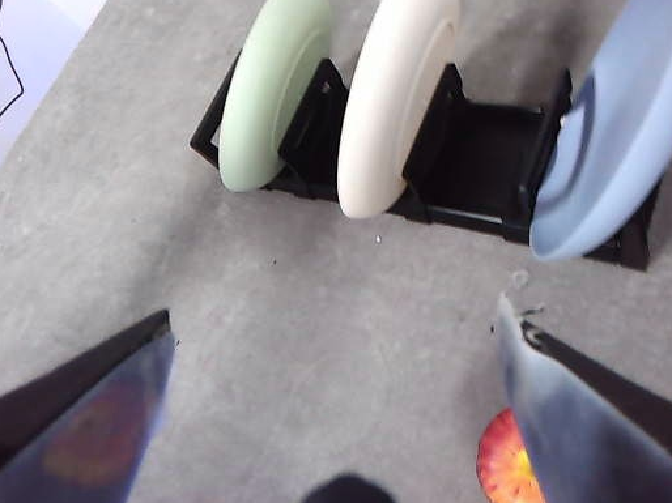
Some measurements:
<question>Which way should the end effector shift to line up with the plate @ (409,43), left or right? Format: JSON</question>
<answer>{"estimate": "right"}</answer>
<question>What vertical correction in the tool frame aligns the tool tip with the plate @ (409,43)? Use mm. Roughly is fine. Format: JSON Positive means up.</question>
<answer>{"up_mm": 38}</answer>
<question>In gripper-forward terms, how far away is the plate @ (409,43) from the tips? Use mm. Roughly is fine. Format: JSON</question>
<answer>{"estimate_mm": 258}</answer>
